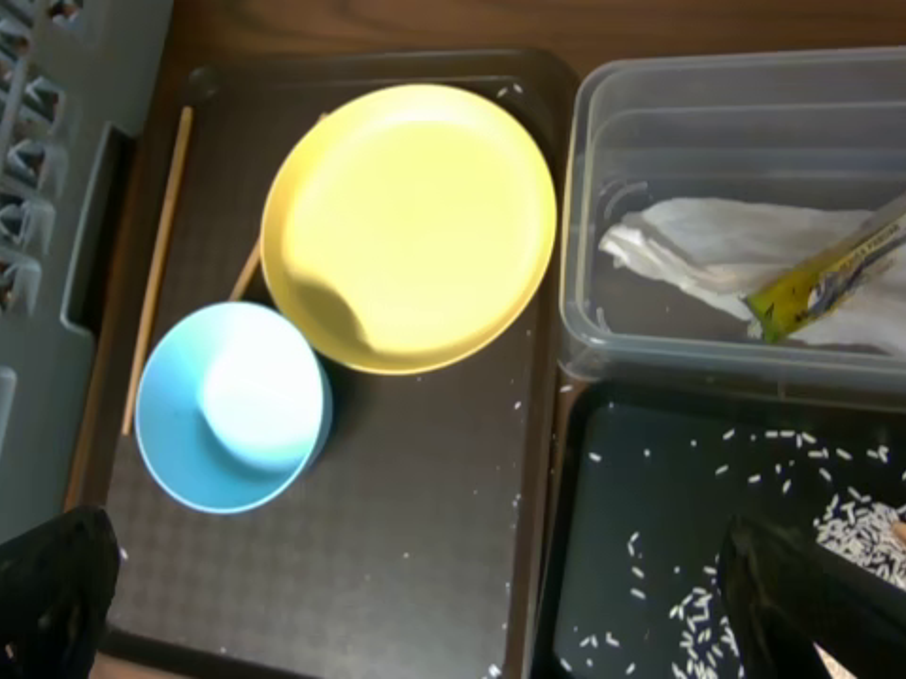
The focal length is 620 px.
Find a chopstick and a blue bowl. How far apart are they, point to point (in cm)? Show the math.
Chopstick: pixel (185, 112), depth ~ 45.0 cm
Blue bowl: pixel (233, 412), depth ~ 39.7 cm
Gap in the image plane ~ 22.1 cm
Depth gap = 45.0 - 39.7 = 5.3 cm
Total distance = sqrt(gap in the image plane**2 + depth gap**2) = sqrt(22.1**2 + 5.3**2) = 22.7 cm
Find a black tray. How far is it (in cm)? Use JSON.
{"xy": [363, 581], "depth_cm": 35.8}
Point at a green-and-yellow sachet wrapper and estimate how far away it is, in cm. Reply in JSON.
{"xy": [806, 293], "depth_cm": 29.7}
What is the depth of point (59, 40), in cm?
38.7
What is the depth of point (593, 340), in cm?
27.6
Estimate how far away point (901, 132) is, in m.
0.29
